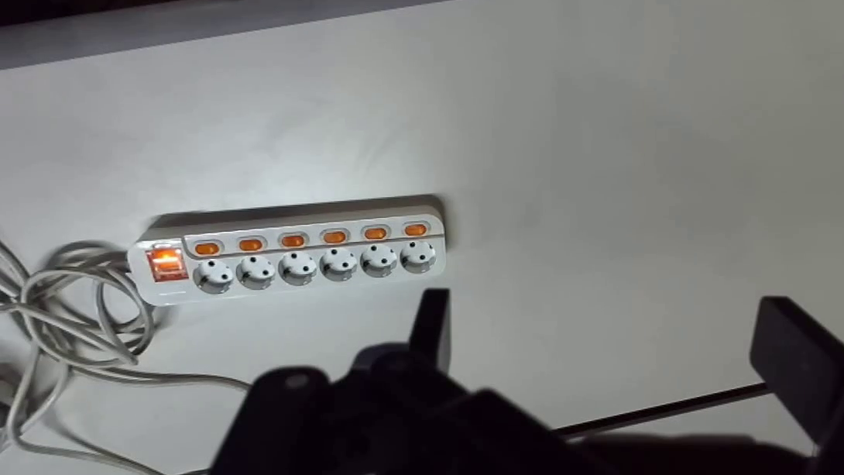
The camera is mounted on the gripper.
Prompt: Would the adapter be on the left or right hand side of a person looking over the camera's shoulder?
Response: Left.

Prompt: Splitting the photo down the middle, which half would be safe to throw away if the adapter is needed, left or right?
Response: Right.

